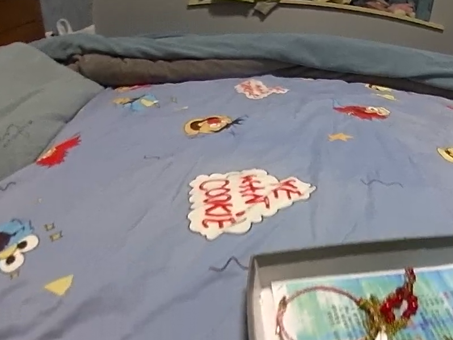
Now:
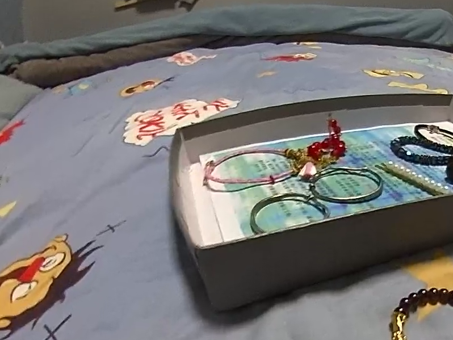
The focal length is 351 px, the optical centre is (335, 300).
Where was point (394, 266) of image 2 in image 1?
out of view
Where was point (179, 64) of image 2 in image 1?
[248, 96]
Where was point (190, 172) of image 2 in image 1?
[262, 304]
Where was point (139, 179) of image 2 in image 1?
[209, 304]
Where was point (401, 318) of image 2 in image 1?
out of view
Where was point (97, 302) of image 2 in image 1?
out of view
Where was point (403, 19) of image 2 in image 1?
out of view
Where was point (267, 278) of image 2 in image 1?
out of view
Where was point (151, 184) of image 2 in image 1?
[222, 318]
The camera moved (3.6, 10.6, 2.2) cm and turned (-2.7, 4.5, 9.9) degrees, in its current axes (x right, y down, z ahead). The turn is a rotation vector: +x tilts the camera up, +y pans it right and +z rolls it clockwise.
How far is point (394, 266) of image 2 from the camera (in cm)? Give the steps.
Match in image 1: out of view, so can't triangulate
Depth ~ 17.4 cm
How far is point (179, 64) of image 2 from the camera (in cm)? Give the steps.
Match in image 1: (248, 96)
Lens distortion: too large to triangulate
Depth ~ 63.2 cm
